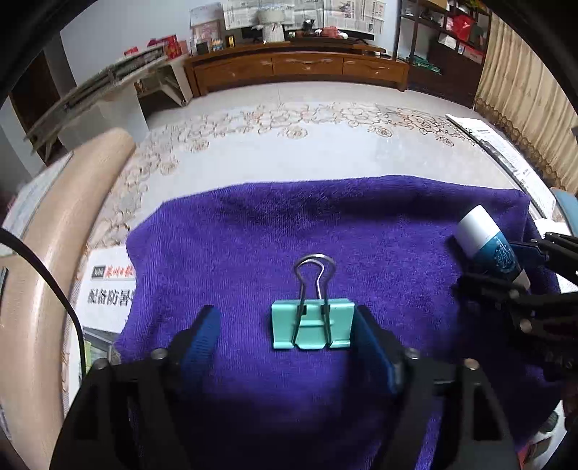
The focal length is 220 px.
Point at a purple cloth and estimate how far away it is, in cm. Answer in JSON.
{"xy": [225, 248], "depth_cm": 13.6}
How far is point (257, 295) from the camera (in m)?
0.129
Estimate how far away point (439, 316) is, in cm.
11.4
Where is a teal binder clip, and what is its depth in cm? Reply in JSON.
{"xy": [311, 324], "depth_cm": 10.6}
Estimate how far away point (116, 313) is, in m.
0.131
